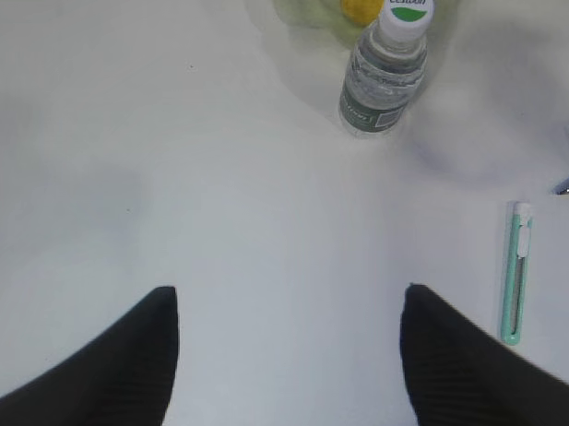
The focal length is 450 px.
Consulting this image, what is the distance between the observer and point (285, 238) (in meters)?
0.44

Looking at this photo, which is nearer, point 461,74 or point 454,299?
point 454,299

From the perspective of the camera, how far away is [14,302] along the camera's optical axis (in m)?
0.44

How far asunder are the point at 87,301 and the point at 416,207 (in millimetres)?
328

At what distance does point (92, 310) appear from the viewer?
1.428 ft

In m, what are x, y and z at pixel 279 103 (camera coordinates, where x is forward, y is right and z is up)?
(0.466, -0.005, 0.113)

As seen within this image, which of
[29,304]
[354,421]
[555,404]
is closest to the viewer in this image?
[555,404]

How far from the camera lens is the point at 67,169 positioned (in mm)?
462

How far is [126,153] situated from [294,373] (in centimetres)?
27.1

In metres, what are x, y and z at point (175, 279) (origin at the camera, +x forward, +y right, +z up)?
(0.437, -0.104, -0.064)

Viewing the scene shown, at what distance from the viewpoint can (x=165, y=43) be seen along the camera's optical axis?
1.585 feet

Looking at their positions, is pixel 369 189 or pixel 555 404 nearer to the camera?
pixel 555 404

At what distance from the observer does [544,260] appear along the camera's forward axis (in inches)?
16.80

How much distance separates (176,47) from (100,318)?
11.30 inches

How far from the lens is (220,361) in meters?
0.42

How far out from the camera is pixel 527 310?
41.9 centimetres

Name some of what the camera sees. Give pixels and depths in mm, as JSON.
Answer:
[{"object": "bottle", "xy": [386, 65], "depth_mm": 325}]

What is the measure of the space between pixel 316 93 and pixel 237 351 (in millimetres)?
266
